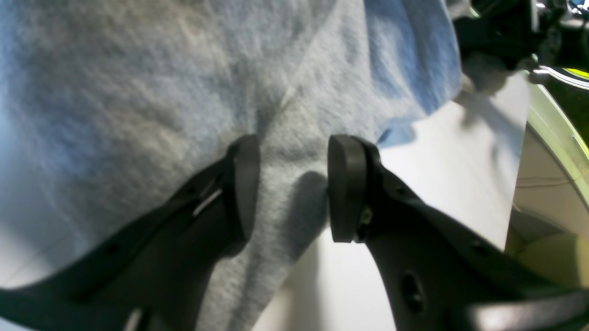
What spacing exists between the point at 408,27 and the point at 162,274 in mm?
199

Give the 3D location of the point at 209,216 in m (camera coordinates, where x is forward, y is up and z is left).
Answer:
(0.079, -0.015, 0.029)

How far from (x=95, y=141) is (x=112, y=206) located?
24 mm

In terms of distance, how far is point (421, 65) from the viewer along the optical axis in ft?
0.581

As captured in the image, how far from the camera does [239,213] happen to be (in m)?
0.086

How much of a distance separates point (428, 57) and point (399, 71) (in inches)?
0.94

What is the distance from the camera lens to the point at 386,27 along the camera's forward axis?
0.169m

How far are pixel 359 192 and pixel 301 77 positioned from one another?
2.84 inches

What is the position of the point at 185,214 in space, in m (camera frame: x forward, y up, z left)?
(0.071, -0.013, 0.032)

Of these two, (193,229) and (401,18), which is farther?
(401,18)

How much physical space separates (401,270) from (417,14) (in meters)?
0.173

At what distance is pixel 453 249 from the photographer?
56 millimetres

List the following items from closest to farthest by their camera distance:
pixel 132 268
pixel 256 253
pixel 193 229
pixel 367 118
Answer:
1. pixel 132 268
2. pixel 193 229
3. pixel 256 253
4. pixel 367 118

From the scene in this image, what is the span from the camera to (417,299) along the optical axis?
68 mm

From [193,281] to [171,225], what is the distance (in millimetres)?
23

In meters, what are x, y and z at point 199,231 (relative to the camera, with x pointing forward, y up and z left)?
(0.077, -0.019, 0.031)

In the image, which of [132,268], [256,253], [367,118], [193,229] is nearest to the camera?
[132,268]

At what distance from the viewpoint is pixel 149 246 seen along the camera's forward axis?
58mm

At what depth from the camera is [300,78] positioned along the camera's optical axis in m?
0.129

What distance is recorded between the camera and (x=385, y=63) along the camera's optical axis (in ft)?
0.555

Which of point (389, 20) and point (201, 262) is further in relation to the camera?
point (389, 20)

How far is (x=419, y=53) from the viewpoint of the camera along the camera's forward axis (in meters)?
0.175

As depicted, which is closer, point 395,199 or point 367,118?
point 395,199
